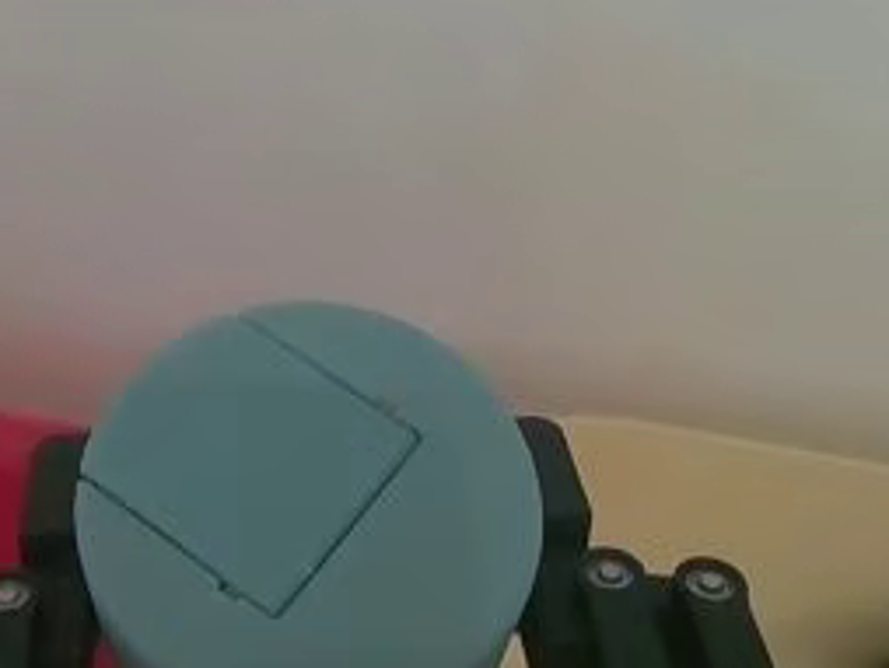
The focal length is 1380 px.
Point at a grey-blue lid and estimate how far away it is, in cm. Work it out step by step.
Location: (313, 498)
Edges: (81, 561), (537, 485)
Size in the image = √((537 - 81)² + (561 - 485)²) = 462 px
Physical size ≈ 5.1 cm
Depth = focal length × physical size / size in the image = 1380 × 5.1 / 462 = 15.2 cm
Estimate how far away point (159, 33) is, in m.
0.303
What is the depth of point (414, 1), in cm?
27.7
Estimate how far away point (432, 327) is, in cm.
34.0
